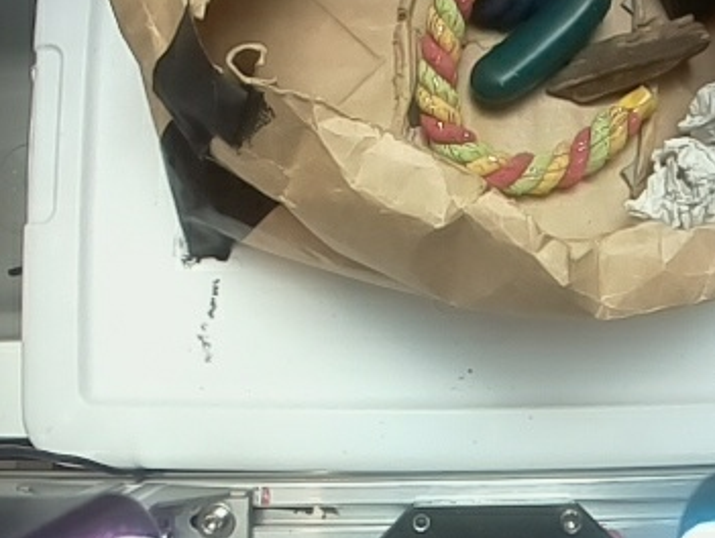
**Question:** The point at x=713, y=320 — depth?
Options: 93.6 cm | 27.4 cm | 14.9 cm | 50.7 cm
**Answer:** 27.4 cm

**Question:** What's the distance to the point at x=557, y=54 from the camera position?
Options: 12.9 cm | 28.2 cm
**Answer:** 28.2 cm

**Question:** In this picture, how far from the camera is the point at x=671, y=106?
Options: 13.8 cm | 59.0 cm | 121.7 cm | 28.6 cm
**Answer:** 28.6 cm

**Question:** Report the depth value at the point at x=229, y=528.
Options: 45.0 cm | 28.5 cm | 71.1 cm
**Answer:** 28.5 cm

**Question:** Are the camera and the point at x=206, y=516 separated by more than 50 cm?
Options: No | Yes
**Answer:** No

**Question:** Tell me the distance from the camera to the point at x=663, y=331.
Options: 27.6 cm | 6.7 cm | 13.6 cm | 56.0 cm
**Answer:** 27.6 cm

